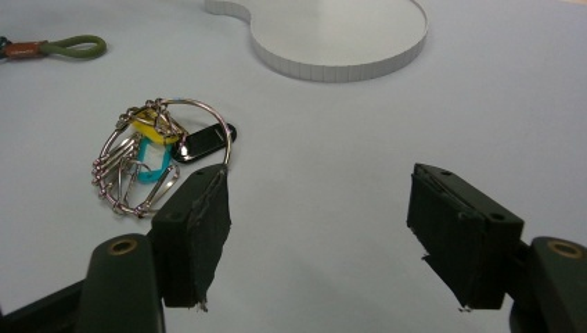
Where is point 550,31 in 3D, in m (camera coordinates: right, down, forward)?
(0.237, -0.124, 0.276)

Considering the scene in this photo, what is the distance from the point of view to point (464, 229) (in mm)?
73

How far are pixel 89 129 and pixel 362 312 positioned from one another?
0.773ft

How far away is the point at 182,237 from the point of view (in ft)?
0.22

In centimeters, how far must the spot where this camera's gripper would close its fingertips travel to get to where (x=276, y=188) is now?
8.0

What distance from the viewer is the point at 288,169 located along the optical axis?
0.20m

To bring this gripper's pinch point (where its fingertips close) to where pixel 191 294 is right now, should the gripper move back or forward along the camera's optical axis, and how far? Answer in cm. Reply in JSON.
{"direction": "back", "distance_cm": 4.3}

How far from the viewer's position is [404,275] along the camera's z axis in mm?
152

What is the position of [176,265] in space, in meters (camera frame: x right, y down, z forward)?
(-0.027, 0.023, 0.068)

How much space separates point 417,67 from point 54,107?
312 mm

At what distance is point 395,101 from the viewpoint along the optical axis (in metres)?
0.23

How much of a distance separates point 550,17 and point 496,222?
340 millimetres

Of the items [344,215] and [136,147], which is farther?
[136,147]

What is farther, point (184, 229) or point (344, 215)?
point (344, 215)

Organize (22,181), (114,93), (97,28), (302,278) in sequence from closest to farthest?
1. (302,278)
2. (22,181)
3. (114,93)
4. (97,28)

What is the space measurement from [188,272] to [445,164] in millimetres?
175

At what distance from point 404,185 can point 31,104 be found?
1.028 feet

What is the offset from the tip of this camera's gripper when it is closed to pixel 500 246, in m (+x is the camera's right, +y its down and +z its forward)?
(0.038, 0.012, -0.045)

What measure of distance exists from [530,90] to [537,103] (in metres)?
0.01

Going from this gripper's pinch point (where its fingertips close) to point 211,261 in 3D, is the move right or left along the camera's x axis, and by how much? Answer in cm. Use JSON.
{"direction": "left", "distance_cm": 3.1}

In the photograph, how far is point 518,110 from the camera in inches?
8.57

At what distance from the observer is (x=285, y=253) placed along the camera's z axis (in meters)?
0.16

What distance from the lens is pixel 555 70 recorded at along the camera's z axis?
24.2cm

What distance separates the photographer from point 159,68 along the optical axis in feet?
0.92

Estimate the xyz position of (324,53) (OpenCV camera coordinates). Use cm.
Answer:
(2.7, -9.5, 25.4)

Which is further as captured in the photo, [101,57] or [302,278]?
[101,57]

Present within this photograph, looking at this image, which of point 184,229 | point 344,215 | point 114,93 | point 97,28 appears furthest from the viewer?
point 97,28
